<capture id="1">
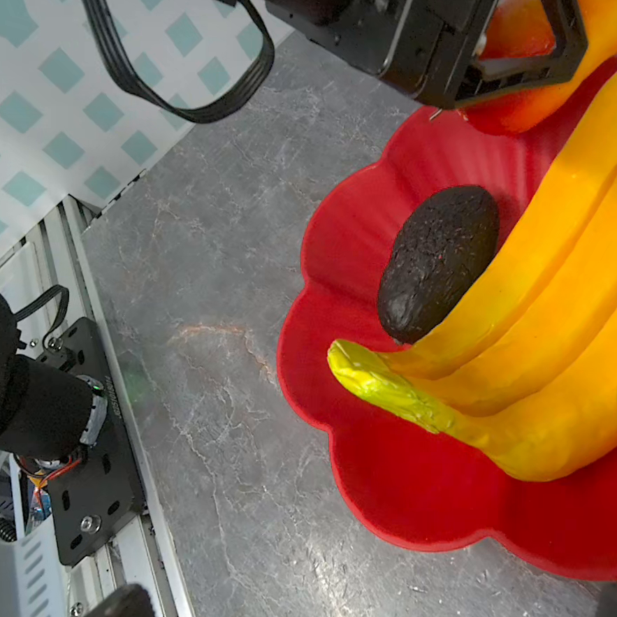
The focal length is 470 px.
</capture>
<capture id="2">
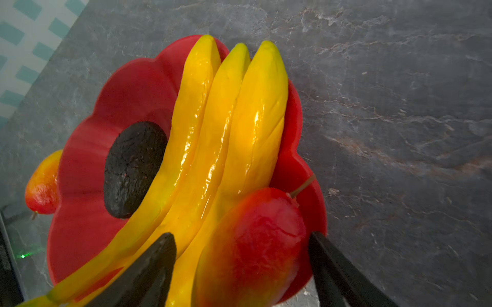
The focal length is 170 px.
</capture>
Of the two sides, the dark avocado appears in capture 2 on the left.
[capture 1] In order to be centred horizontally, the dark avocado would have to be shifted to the left.
